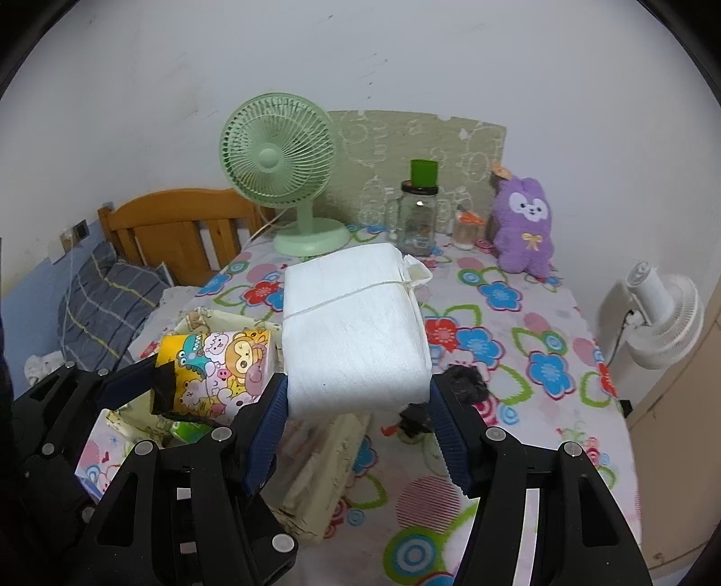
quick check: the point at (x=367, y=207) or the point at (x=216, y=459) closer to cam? the point at (x=216, y=459)
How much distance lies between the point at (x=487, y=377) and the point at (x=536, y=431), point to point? about 0.095 m
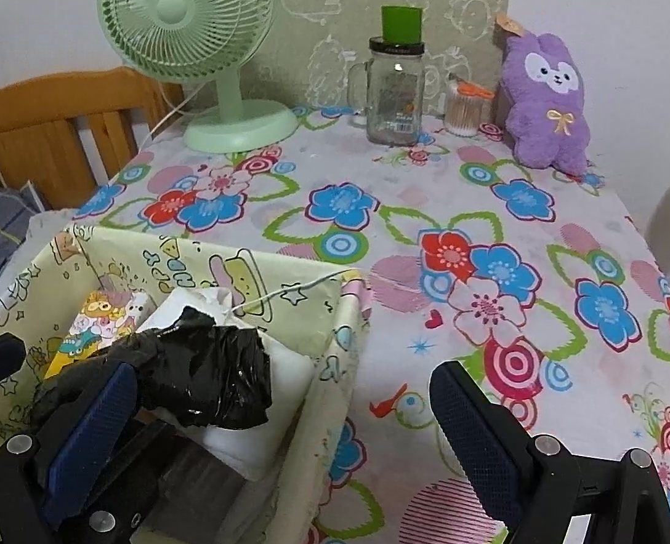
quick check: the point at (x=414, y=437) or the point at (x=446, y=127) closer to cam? the point at (x=414, y=437)
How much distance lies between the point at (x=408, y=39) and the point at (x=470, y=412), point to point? about 0.448 m
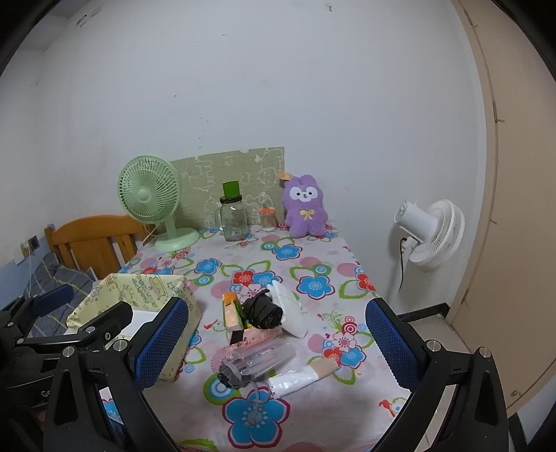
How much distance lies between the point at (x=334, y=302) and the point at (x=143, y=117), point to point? about 0.918 m
